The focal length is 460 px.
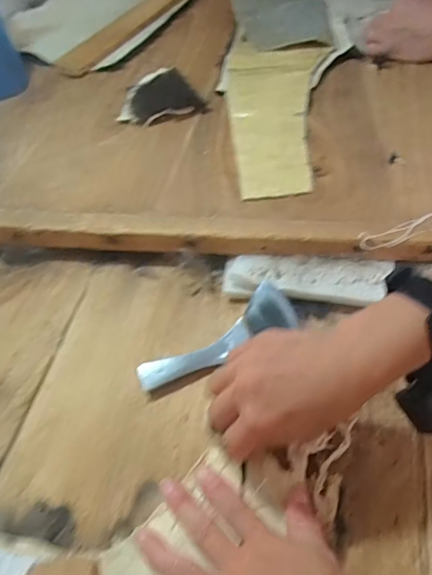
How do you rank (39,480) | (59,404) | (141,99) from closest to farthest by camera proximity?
(39,480)
(59,404)
(141,99)

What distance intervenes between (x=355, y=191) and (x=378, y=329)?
223mm

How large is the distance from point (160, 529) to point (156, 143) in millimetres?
410

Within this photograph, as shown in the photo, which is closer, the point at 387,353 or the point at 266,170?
the point at 387,353

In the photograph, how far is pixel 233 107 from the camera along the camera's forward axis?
1.875 ft

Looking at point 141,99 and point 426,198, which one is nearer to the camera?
point 426,198

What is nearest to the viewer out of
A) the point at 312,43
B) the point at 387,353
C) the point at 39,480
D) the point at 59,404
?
the point at 387,353

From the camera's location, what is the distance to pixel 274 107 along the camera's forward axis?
1.834ft

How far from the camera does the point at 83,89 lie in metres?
0.659

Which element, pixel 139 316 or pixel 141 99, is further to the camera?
pixel 141 99

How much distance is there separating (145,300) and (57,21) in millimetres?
568

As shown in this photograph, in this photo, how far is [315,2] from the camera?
0.700 m

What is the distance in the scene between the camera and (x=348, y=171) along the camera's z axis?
46.4cm

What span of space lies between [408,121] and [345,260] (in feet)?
0.714

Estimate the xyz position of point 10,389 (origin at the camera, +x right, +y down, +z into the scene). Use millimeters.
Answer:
(-172, 87, 402)

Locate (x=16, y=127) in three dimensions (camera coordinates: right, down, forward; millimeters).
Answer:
(-249, -202, 614)

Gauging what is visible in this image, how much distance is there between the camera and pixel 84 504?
328 millimetres

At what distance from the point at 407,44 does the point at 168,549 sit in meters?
0.639

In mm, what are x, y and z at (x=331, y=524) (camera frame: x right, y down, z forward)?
(75, 153, 283)

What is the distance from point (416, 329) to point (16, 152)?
1.668ft

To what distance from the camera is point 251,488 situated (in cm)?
31.0

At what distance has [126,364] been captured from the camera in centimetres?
40.3

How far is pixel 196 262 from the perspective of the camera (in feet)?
1.476
